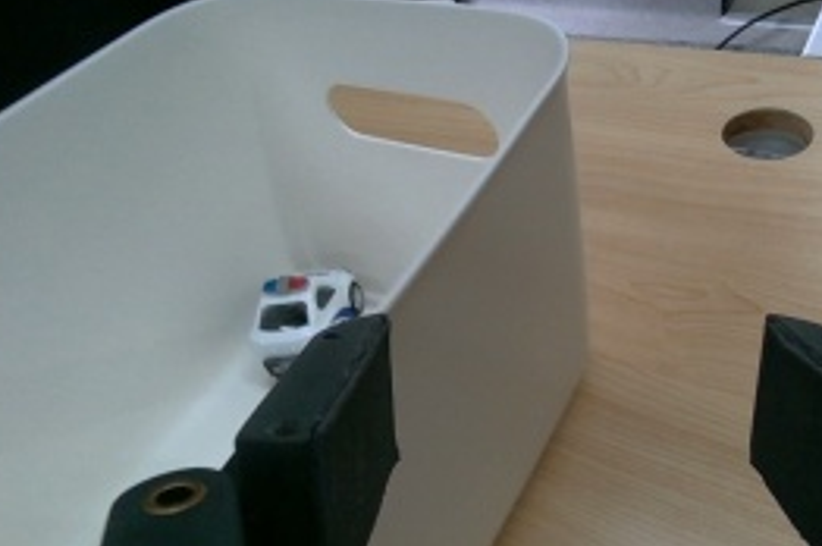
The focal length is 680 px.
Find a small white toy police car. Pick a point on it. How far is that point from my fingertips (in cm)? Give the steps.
Where the fingertips would meet: pixel (570, 365), depth: about 11.2 cm
Small white toy police car: pixel (312, 299), depth: about 30.2 cm
Forward = object depth - fingertip depth = 30.2 - 11.2 = 19.0 cm
Right of the fingertips: about -9.9 cm
Down from the fingertips: about -1.8 cm
Total distance = sqrt(forward^2 + right^2 + down^2) = sqrt(19.0^2 + (-9.9)^2 + (-1.8)^2) = 21.5 cm
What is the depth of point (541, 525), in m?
0.259
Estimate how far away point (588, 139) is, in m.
0.415
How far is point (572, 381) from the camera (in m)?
0.287
